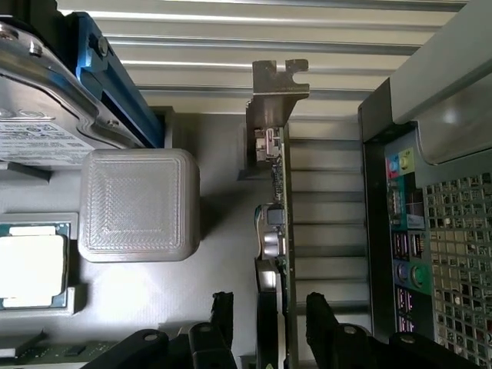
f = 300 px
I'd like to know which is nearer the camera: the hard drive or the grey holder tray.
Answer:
hard drive
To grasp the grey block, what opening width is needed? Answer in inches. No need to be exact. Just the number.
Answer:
1
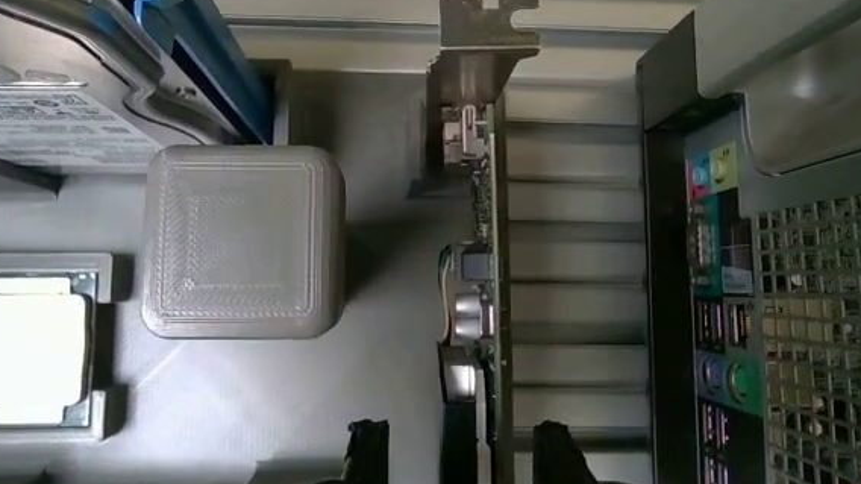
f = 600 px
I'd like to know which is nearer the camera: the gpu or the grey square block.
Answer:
grey square block
